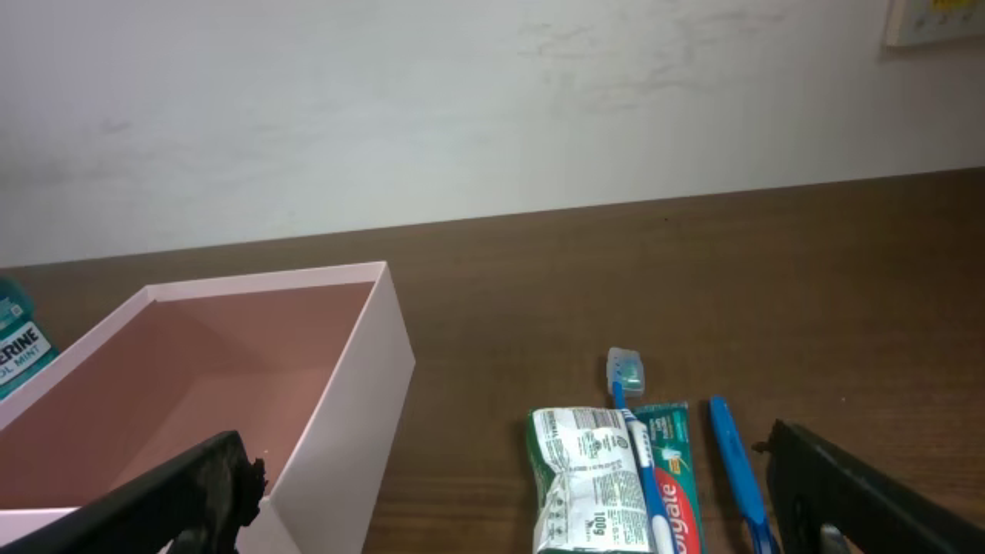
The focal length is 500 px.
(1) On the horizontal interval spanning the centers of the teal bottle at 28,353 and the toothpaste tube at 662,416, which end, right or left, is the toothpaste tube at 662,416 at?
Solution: right
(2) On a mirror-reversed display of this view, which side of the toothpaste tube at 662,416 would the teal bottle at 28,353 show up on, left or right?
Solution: right
